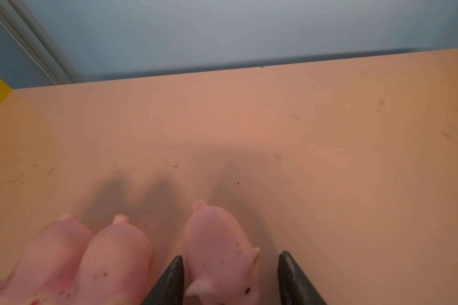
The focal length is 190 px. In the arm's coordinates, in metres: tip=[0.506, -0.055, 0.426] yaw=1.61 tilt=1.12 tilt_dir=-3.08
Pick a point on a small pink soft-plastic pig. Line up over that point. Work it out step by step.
Small pink soft-plastic pig: pixel (46, 269)
Going straight down, the gripper lands at: (230, 261)
Offset right in the picture ≈ -0.083 m
Offset up in the picture ≈ -0.006 m
Picture right, in the arm's axes = (cos(yaw), sin(yaw)) = (cos(1.61), sin(1.61)) = (-0.039, 0.999)
Picture up, in the arm's axes = (-sin(yaw), cos(yaw)) = (-0.999, -0.039)
Move = offset right × picture right + offset up × picture up = -0.083 × (-0.039, 0.999) + (-0.006) × (-0.999, -0.039) = (0.009, -0.083) m
Goal = tip + move = (0.506, -0.055) + (0.009, -0.083) = (0.515, -0.138) m
Length of the move = √(0.009² + (-0.083)²) = 0.083 m
Lined up before the move (within 0.02 m)? 0.083 ≥ 0.02, so no
